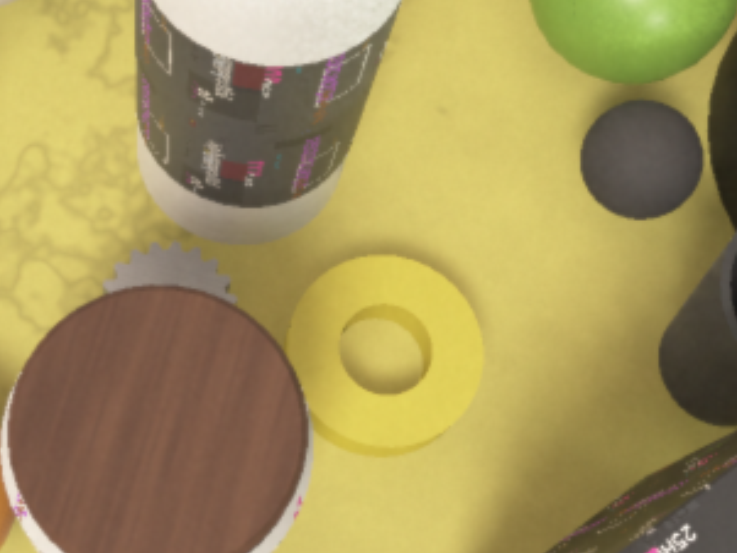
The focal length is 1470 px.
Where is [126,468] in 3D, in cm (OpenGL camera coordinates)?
(-5.9, -4.7, -35.5)

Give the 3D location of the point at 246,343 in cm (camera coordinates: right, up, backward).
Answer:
(-3.1, -1.7, -36.9)

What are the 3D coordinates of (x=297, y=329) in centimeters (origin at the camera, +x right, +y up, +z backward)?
(-2.4, -1.8, -49.9)

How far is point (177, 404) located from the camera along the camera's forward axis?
362mm

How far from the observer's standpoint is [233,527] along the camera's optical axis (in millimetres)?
355

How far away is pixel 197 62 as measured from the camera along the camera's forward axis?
1.289 ft

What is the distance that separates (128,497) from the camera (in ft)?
1.159

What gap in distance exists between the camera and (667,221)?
0.552 metres

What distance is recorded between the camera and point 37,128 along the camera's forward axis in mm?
527

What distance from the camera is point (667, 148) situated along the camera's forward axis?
1.683 ft

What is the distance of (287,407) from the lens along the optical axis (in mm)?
366

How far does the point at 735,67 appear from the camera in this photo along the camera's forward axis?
1.779ft
